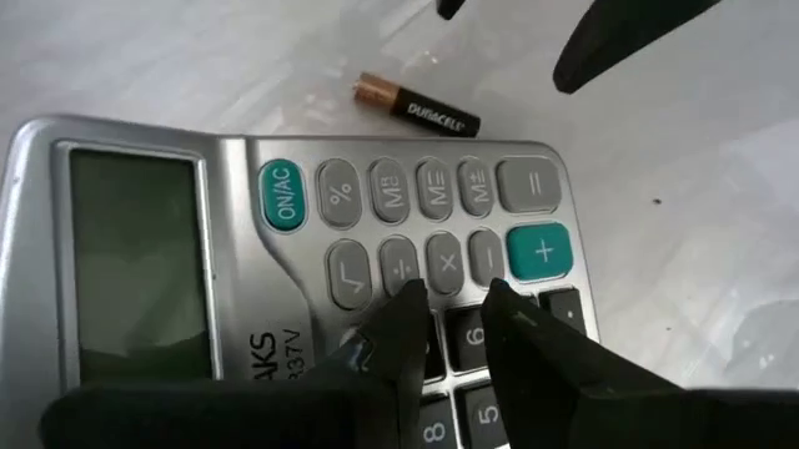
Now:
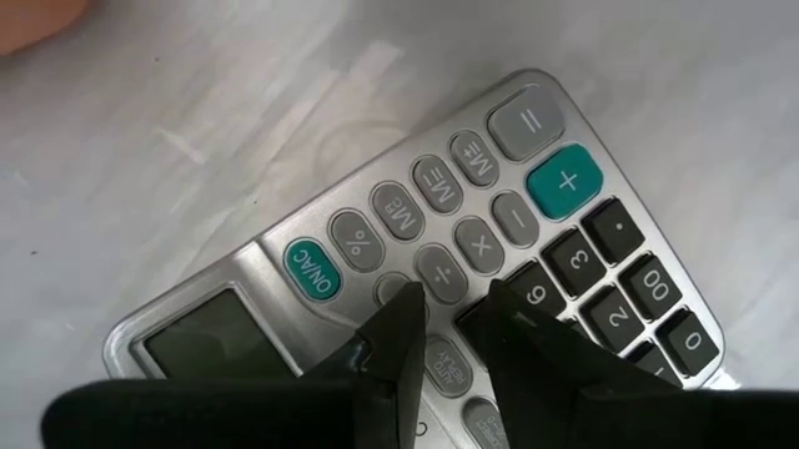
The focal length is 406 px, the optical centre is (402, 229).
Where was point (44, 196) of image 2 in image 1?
out of view
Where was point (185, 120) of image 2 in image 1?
out of view
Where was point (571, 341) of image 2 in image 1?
on the gripper
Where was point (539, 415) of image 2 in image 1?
on the gripper
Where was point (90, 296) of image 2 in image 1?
out of view
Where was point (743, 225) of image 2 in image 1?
hidden
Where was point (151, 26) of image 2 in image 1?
out of view
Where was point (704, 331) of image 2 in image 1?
out of view
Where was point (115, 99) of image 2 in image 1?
out of view
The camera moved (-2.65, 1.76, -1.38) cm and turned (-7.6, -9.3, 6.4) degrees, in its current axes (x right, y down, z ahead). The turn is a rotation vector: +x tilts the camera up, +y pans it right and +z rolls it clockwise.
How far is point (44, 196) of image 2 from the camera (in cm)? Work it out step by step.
In image 1: out of view, so can't triangulate
Depth ≈ 13.2 cm
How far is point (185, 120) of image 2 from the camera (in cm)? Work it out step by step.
In image 1: out of view, so can't triangulate
Depth ≈ 13.3 cm
